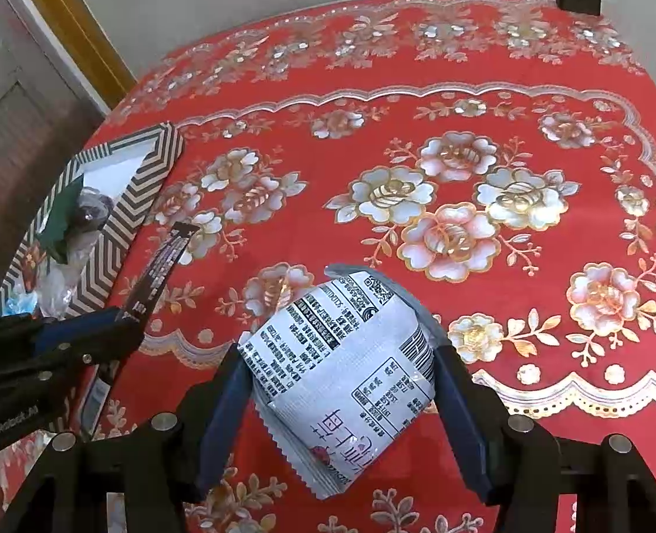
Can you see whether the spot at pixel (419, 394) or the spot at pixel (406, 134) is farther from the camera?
spot at pixel (406, 134)
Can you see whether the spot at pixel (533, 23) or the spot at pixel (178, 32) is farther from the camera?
spot at pixel (178, 32)
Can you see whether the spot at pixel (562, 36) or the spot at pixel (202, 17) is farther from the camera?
spot at pixel (202, 17)
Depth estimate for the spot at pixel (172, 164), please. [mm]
348
